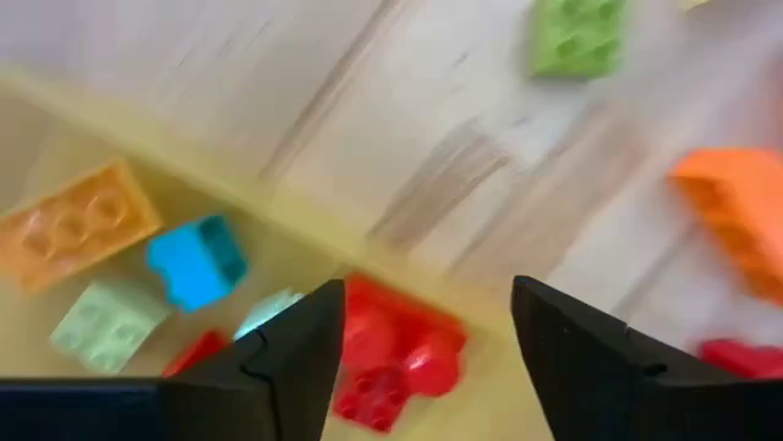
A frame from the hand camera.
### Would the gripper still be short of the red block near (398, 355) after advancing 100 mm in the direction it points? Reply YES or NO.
NO.

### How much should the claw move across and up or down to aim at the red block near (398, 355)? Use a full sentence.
In the wrist camera view, aligning the jaws with the red block near (398, 355) takes a move of 9 mm left and 60 mm down.

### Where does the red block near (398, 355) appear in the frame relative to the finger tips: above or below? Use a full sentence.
In the frame, the red block near (398, 355) is below the finger tips.

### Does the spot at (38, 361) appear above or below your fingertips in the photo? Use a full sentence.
In the photo, the spot at (38, 361) is below the fingertips.

